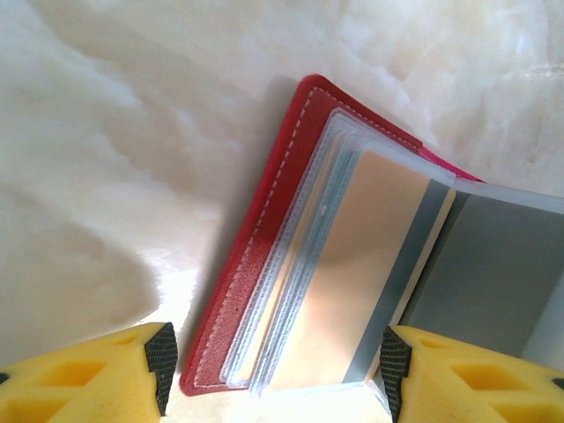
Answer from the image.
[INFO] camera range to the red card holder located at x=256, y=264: 0.11m
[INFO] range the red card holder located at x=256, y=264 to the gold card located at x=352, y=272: 0.04m
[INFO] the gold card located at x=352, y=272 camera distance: 0.12m
